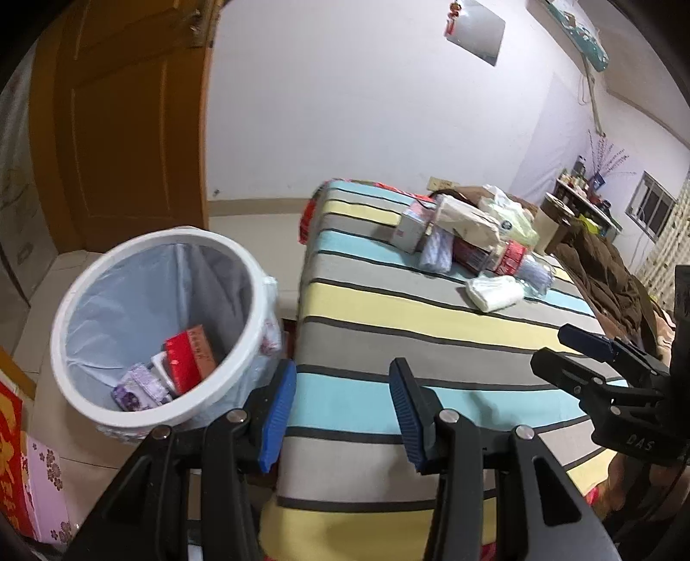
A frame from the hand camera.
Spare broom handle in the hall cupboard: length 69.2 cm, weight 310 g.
Depth estimate for the striped bed at (388, 302), please. Answer: Around 267 millimetres.
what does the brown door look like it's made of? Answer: Wood
How far does the white trash bin at (173, 414) sit from the spot at (190, 358)? Answer: Around 160 millimetres.
The white trash bin at (173, 414) further away than the spot at (190, 358)? Answer: No.
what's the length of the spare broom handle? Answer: 69.2 cm
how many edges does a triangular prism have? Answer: Nine
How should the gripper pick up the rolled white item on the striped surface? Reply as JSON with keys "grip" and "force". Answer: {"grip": "close the jaws across the middle of the roll", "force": "light, it looks soft"}
How far from the surface at (494, 323) is the striped bed at (388, 302)? Answer: Around 139 millimetres.
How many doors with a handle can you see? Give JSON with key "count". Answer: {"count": 1}
